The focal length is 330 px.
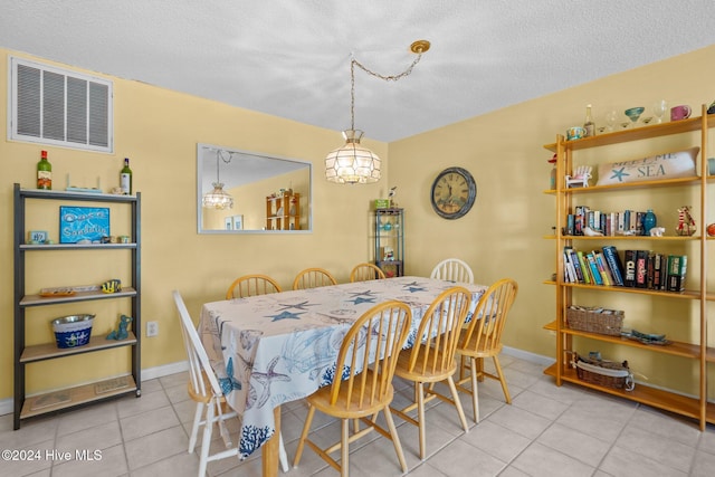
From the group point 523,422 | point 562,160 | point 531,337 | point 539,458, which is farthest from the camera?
point 531,337

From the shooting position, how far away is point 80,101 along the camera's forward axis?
96.4 inches

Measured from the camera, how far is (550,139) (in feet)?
9.72

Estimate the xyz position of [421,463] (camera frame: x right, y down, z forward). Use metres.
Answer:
(0.34, 1.18, 1.73)

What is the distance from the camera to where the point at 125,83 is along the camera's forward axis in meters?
2.61

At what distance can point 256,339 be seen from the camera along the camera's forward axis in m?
1.43

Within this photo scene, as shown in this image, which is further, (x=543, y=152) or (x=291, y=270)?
(x=291, y=270)

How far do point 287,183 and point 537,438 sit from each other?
2990mm

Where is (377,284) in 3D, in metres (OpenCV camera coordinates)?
(0.17, 0.40, 2.85)

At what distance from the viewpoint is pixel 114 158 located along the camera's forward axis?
2578mm

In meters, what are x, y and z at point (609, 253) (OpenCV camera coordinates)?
(1.84, 0.11, 2.41)

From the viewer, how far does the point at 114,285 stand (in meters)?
2.43

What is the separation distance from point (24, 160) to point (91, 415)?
179cm

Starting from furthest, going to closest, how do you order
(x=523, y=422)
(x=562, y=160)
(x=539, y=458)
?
(x=562, y=160) > (x=523, y=422) > (x=539, y=458)

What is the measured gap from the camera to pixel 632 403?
2.32m

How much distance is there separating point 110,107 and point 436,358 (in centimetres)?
298

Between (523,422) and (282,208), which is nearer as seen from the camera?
(523,422)

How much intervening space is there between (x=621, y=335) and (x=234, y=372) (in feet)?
8.66

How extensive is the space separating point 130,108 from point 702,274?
4137mm

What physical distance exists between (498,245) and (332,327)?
2.33 meters

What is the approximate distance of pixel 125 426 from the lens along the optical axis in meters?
2.07

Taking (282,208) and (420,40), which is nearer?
(420,40)

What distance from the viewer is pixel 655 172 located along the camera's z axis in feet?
7.45
